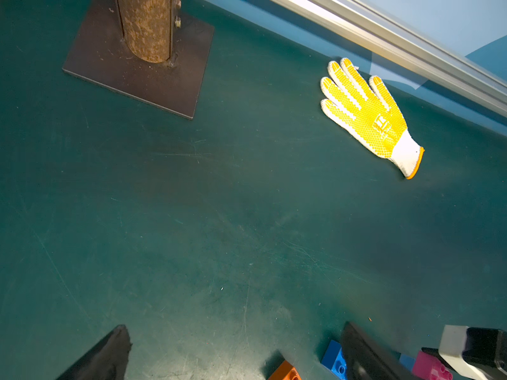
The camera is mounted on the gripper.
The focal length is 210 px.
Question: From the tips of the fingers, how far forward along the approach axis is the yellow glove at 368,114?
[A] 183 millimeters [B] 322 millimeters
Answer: [B]

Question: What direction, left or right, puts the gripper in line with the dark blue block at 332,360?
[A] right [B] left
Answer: [A]

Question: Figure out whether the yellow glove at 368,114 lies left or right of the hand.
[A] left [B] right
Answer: [B]

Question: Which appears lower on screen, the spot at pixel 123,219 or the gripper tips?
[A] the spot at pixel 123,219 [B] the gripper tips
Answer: [B]

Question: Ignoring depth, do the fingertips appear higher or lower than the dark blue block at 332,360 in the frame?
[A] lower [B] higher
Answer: [B]

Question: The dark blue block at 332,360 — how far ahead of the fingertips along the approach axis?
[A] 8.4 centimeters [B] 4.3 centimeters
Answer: [A]

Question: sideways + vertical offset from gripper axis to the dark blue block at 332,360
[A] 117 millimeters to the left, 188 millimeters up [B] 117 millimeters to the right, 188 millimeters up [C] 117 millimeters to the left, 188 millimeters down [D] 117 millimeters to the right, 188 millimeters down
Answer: [D]

